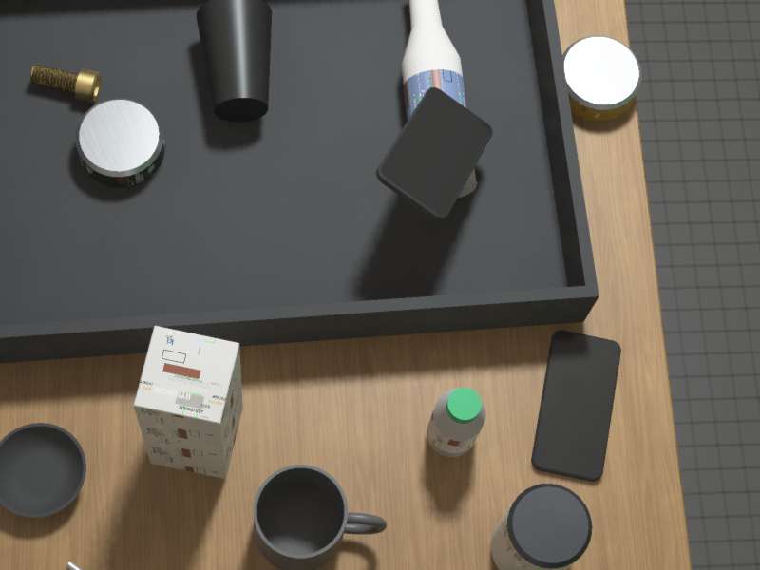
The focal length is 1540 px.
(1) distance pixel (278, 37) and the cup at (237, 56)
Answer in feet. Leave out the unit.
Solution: 0.3
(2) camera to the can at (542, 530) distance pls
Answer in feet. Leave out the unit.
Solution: 4.3
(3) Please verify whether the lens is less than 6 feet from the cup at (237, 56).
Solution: Yes
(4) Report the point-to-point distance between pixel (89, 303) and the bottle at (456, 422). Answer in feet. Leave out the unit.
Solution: 1.2
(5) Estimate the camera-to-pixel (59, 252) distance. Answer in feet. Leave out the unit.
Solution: 4.9
